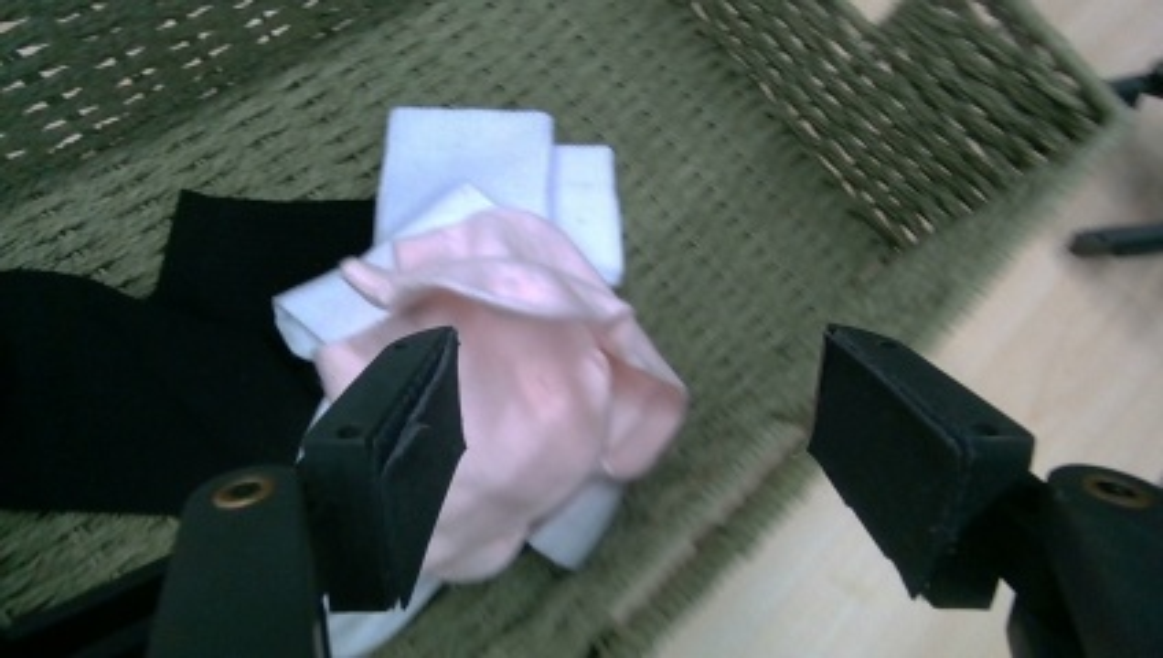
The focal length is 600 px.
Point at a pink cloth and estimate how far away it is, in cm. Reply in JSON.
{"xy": [571, 387], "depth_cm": 19.8}
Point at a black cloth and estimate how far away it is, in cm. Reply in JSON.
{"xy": [160, 393], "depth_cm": 19.9}
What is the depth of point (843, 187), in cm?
30.2
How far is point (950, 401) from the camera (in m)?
0.07
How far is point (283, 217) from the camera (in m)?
0.24
